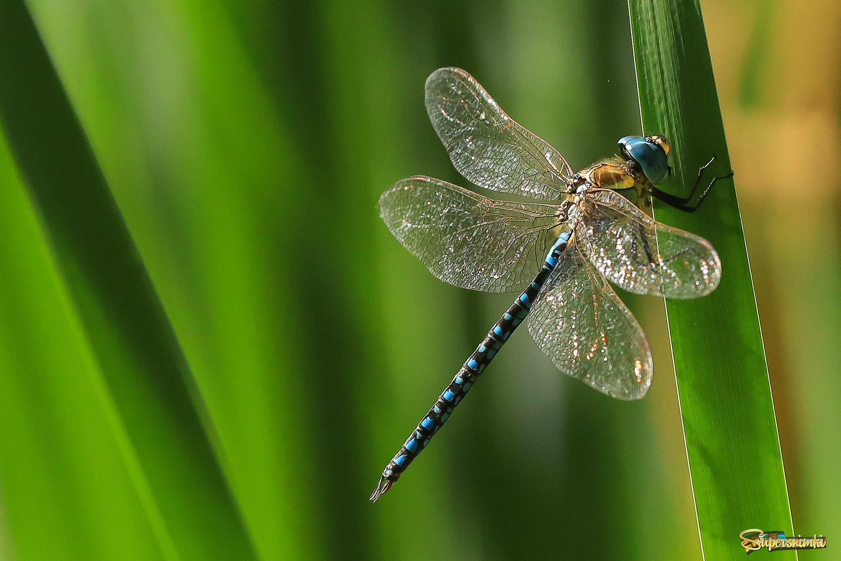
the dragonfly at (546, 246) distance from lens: 3 in.
